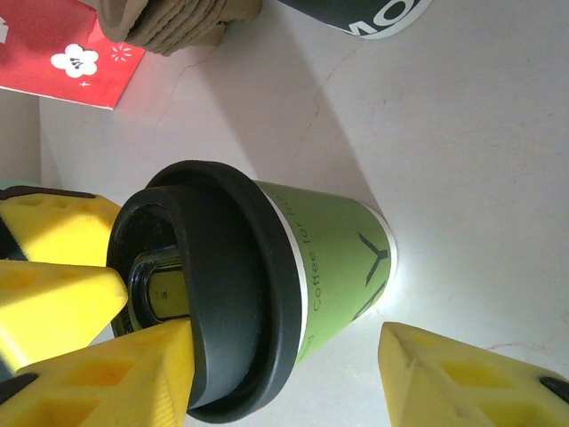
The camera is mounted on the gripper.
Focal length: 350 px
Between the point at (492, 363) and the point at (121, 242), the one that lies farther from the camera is the point at (121, 242).
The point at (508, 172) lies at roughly 15.1 cm from the camera.
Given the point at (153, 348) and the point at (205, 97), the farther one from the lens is the point at (205, 97).
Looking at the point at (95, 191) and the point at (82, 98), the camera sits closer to the point at (82, 98).
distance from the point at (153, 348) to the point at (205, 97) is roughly 24.7 cm
